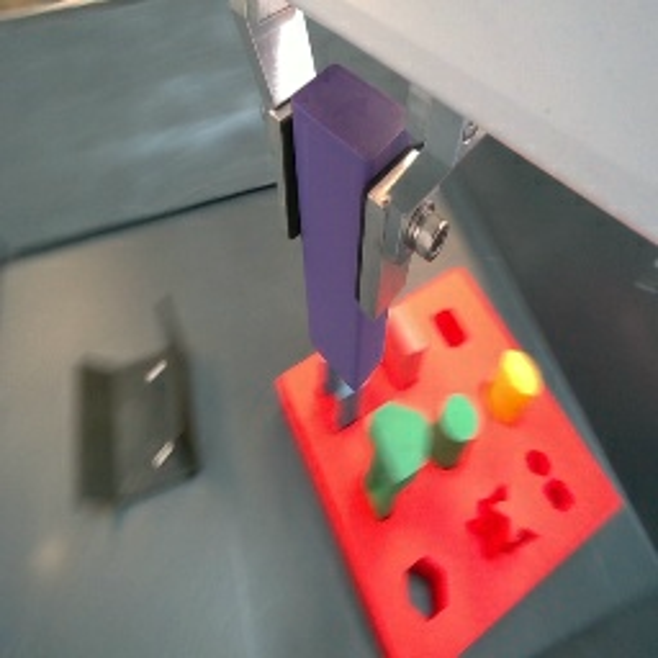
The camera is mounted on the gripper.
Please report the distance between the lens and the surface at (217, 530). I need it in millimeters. 390 millimeters.
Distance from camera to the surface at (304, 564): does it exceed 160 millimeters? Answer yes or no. Yes.
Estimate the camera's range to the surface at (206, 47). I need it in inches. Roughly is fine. 22 inches.
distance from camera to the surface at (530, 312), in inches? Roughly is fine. 19 inches.
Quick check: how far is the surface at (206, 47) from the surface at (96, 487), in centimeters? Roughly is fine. 46 centimeters.
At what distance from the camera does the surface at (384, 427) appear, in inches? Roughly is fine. 11 inches.
